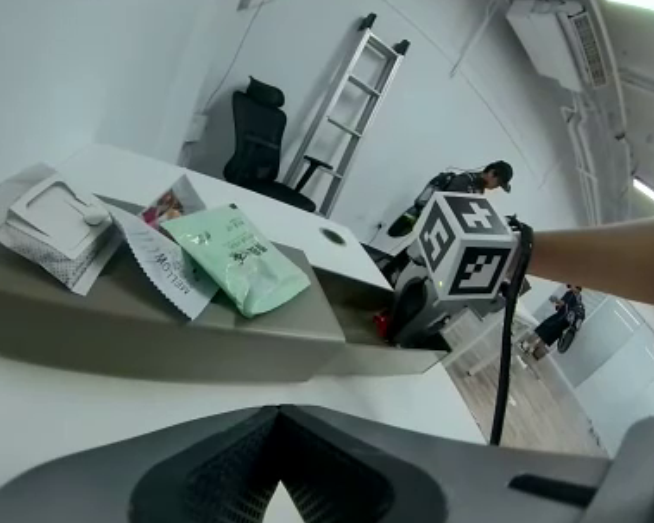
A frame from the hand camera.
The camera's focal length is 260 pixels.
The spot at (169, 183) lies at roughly 38 centimeters from the camera.
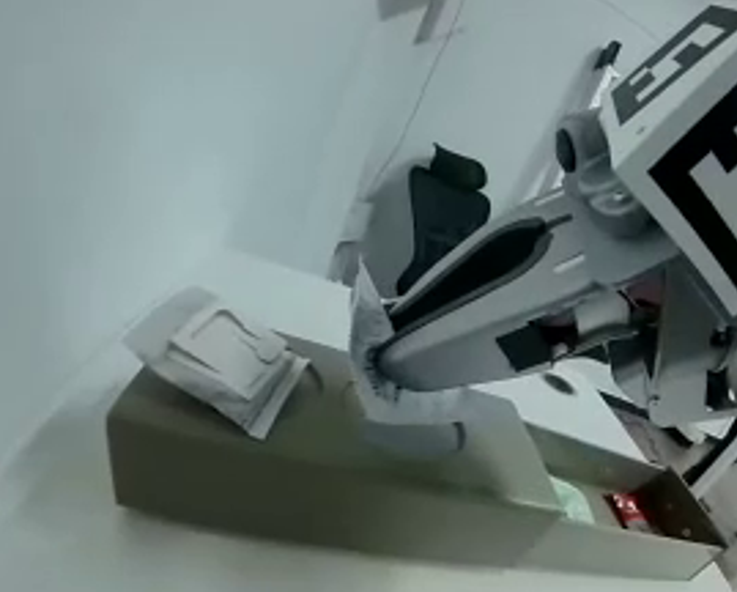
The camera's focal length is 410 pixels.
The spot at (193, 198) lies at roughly 44 centimeters from the camera.
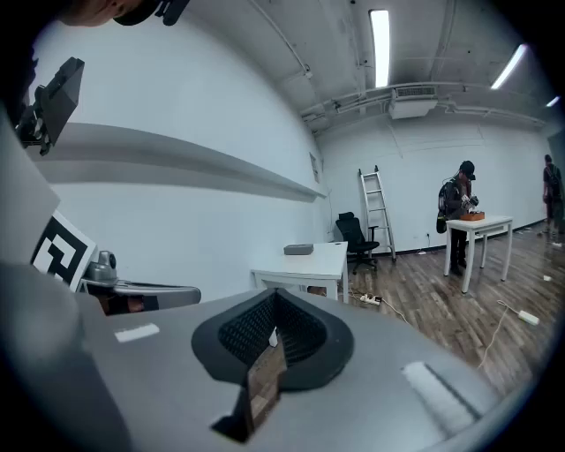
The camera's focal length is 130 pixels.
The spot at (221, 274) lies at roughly 74 centimeters from the camera.
